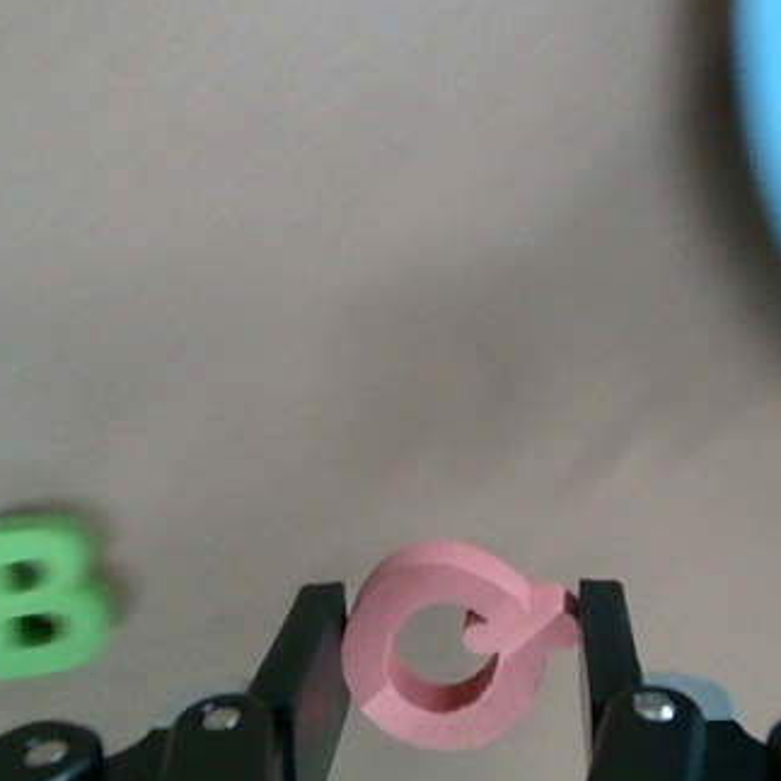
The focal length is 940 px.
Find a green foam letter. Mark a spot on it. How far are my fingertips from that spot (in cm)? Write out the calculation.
Where the fingertips would meet: pixel (459, 629), depth: about 16.4 cm
Green foam letter: pixel (35, 605), depth: about 18.3 cm
Ahead = object depth - fingertip depth = 18.3 - 16.4 = 1.9 cm
Right of the fingertips: about -8.5 cm
Down from the fingertips: about 0.3 cm
Distance = sqrt(ahead^2 + right^2 + down^2) = sqrt(1.9^2 + (-8.5)^2 + 0.3^2) = 8.7 cm
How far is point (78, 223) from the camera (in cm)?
18.0
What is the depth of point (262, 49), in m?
0.182
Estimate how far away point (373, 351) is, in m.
0.197
